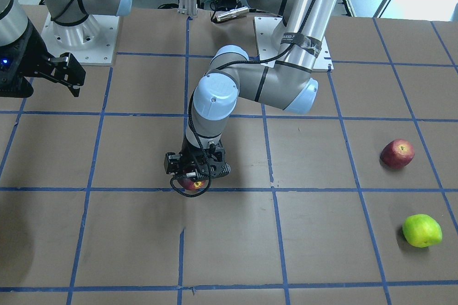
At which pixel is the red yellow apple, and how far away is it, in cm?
(397, 153), 86.8 cm
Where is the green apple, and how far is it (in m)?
(420, 231), 0.758 m
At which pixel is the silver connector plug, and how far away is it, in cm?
(233, 13), 118.7 cm
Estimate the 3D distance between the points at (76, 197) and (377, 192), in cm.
80.3
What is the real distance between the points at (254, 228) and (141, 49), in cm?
69.9
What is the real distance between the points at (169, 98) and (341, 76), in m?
0.584
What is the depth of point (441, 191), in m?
0.882
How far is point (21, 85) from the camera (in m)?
0.438
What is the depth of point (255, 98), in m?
0.647
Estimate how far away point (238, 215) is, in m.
0.827
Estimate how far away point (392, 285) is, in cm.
75.9
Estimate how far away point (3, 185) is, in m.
0.833
